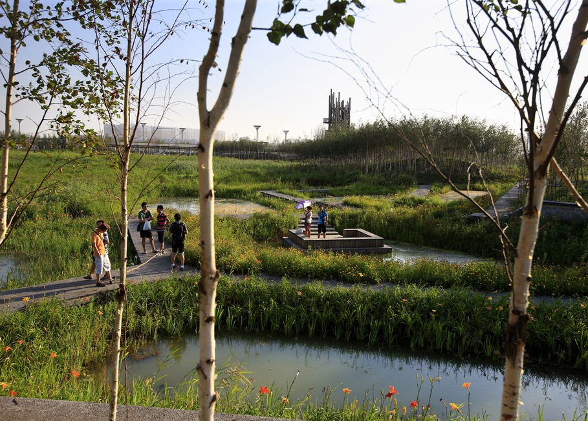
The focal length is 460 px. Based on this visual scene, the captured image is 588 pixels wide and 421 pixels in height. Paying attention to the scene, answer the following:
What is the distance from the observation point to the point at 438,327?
6625 mm

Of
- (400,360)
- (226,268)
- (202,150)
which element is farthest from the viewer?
(226,268)

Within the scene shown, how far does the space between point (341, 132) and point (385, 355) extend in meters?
34.3

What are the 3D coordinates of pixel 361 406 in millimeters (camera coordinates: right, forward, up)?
(713, 4836, -2057)

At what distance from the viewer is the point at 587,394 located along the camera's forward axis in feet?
18.3

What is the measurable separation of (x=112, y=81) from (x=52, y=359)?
3446 millimetres

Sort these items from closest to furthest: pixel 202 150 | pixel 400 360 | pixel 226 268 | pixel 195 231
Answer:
pixel 202 150 → pixel 400 360 → pixel 226 268 → pixel 195 231

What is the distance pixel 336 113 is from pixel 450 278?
1942 inches

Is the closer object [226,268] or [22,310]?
[22,310]

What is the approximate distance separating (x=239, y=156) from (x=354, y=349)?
56.1 metres

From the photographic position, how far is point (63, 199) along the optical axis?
56.3 ft

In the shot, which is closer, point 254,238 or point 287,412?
point 287,412

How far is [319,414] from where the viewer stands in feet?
13.5

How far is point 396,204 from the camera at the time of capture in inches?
766

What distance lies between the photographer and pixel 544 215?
14.0 m

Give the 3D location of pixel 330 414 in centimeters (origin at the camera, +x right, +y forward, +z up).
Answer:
(33, 409, -181)

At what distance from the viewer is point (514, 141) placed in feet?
116

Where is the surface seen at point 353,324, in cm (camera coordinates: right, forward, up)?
(93, 723, -179)

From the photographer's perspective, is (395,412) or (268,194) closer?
(395,412)

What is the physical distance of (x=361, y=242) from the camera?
494 inches

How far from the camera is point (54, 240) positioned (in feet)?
37.9

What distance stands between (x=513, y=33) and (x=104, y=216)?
1606cm

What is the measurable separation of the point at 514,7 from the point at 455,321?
18.5 ft
